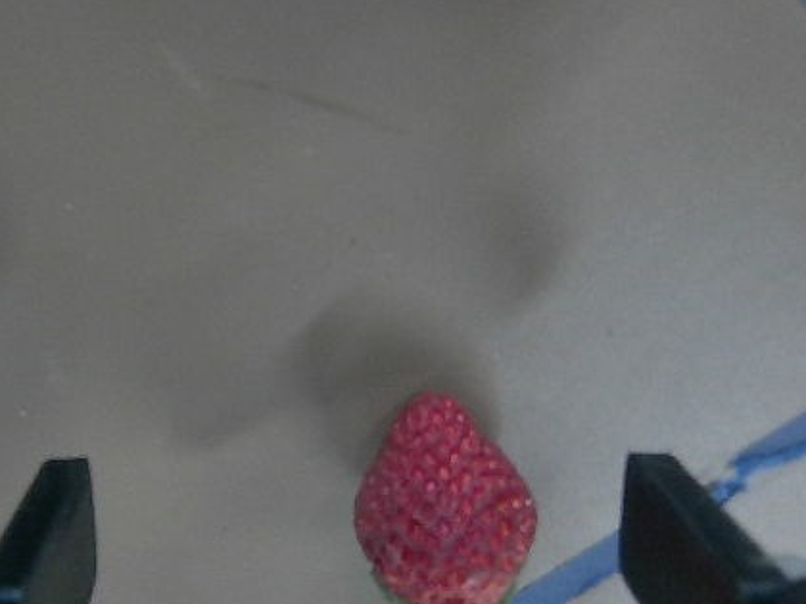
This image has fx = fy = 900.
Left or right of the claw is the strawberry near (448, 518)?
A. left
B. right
B
